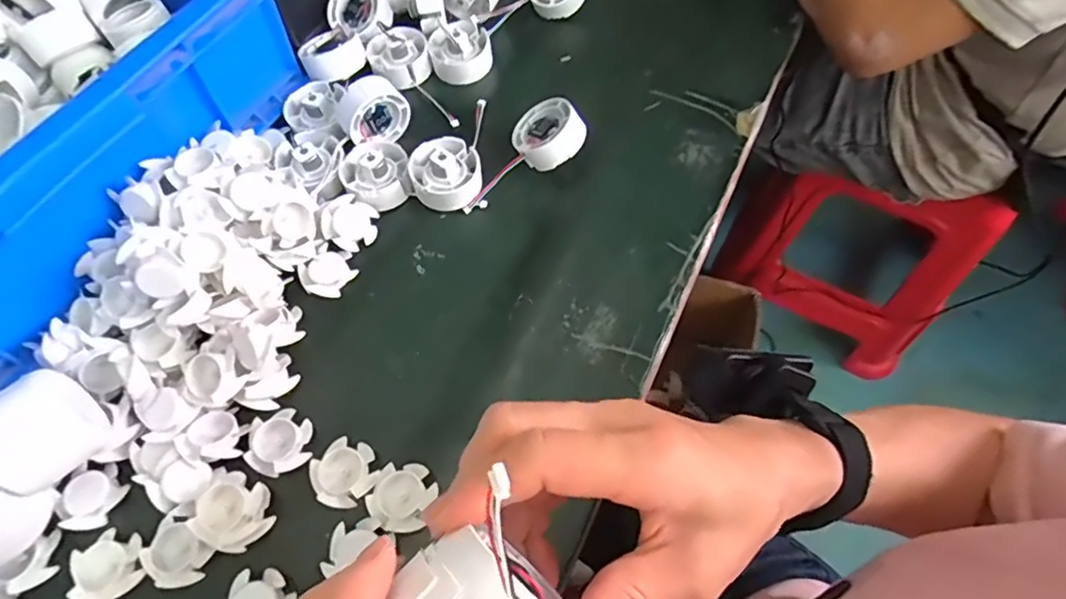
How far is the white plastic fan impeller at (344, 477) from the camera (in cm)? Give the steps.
Edges: (344, 436), (344, 508)
True span ≈ 4.6 cm
Span in the image = 508 − 436 = 72 px
Focal length ≈ 600 px
Distance = focal length × true span ÷ span in the image = 600 × 4.6 ÷ 72 = 38.3 cm
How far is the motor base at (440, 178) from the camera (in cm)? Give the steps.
Edges: (407, 172), (482, 172)
True span ≈ 5.9 cm
Span in the image = 482 − 407 = 75 px
Distance = focal length × true span ÷ span in the image = 600 × 5.9 ÷ 75 = 47.2 cm
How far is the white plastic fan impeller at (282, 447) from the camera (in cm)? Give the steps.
Edges: (243, 455), (312, 455)
True span ≈ 4.4 cm
Span in the image = 312 − 243 = 69 px
Distance = focal length × true span ÷ span in the image = 600 × 4.4 ÷ 69 = 38.3 cm
